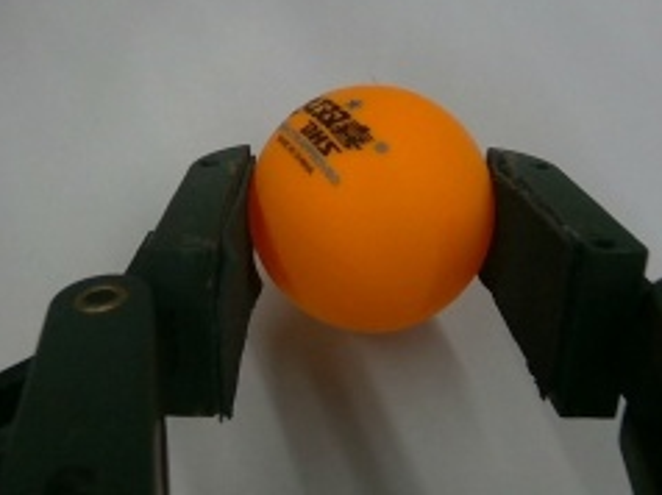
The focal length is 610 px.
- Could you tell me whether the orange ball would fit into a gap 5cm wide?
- Yep
